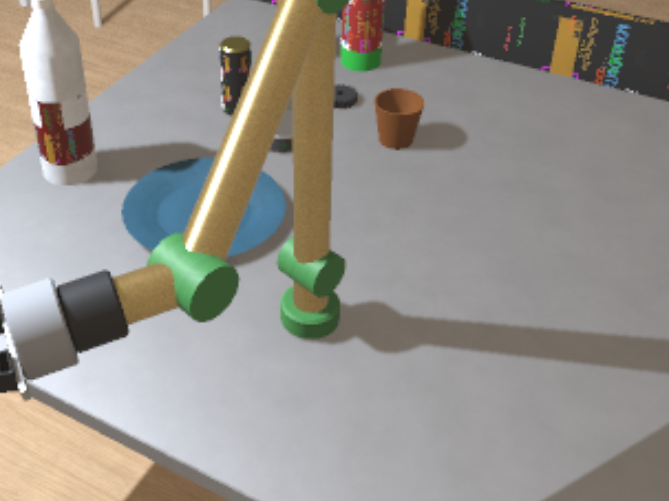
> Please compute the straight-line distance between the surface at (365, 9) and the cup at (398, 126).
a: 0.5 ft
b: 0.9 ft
b
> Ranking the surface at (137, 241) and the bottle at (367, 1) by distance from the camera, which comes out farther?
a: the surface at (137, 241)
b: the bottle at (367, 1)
b
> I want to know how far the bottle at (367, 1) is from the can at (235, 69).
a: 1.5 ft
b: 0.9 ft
b
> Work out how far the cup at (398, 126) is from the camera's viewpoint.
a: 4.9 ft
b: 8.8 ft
a
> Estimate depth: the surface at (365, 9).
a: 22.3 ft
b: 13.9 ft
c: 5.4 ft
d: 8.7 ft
c
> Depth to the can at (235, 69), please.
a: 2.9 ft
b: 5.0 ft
b
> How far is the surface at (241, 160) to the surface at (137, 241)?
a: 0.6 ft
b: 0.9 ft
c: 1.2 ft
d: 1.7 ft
d
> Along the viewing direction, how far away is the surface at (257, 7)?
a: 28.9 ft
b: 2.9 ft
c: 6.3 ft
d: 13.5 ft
c
